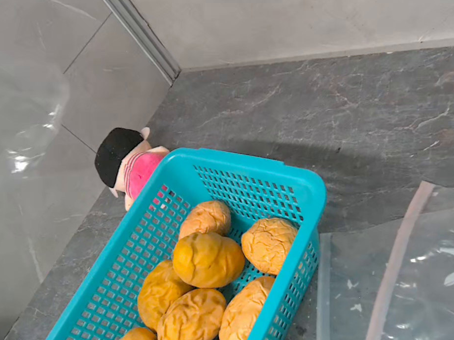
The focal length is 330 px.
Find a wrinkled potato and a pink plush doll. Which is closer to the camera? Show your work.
Wrinkled potato: pixel (189, 325), depth ≈ 37.1 cm
Pink plush doll: pixel (126, 157), depth ≈ 60.1 cm
Comparison: 37.1 < 60.1
Closer: wrinkled potato
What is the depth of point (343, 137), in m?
0.454
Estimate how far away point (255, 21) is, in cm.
60.4
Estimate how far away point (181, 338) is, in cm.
37.0
